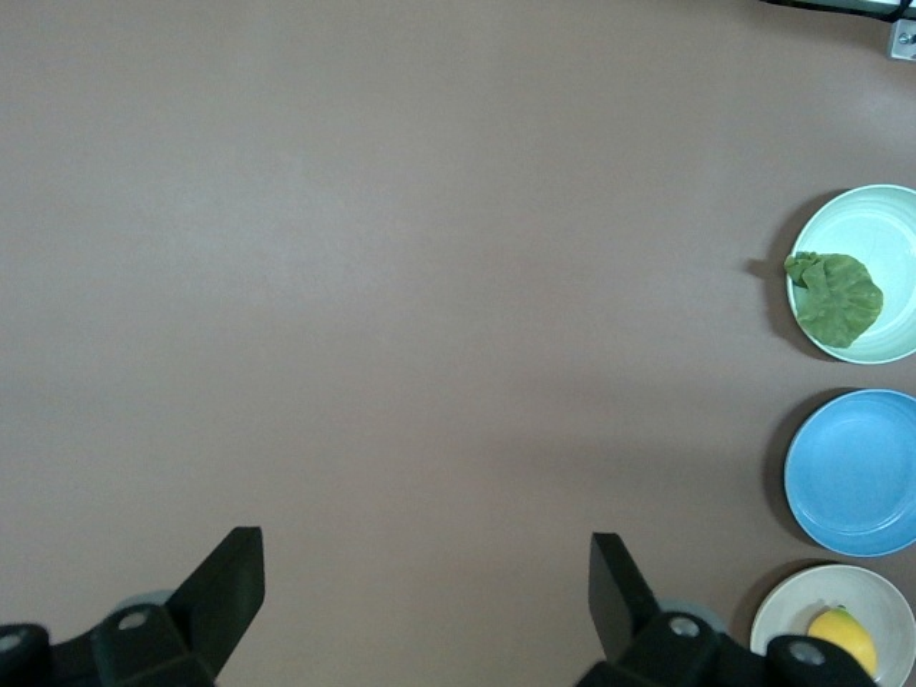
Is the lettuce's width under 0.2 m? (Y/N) Y
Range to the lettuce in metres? 0.619 m
